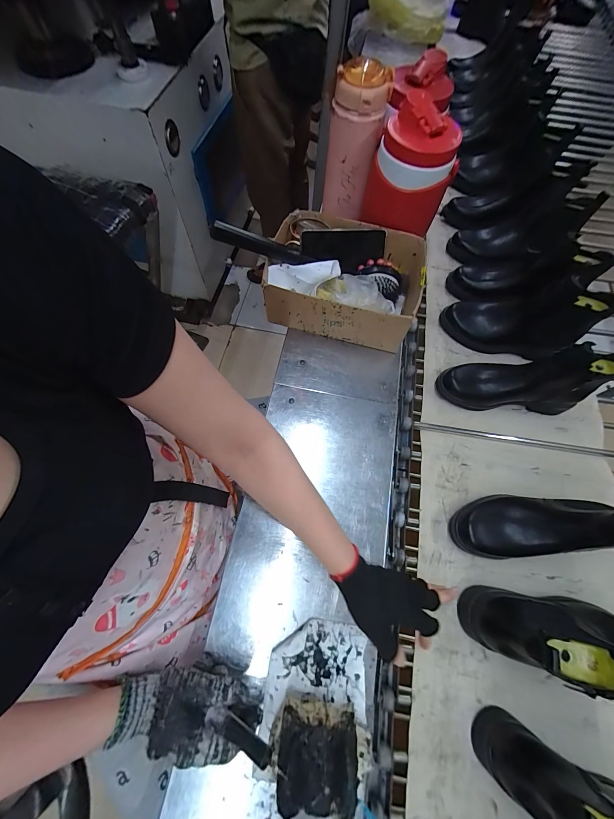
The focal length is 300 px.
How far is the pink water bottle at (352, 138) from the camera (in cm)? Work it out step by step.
Opposite edges: (369, 58), (341, 217)
True size ≈ 30.9 cm
Size in pixels = √((369 − 341)² + (217 − 58)²) = 161 px
Depth = focal length × true size / size in pixels = 300 × 30.9 / 161 = 57.6 cm
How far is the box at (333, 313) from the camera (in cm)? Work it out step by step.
Opposite edges: (265, 268), (419, 306)
True size ≈ 30.7 cm
Size in pixels = √((419 − 265)² + (306 − 268)²) = 159 px
Depth = focal length × true size / size in pixels = 300 × 30.7 / 159 = 57.9 cm
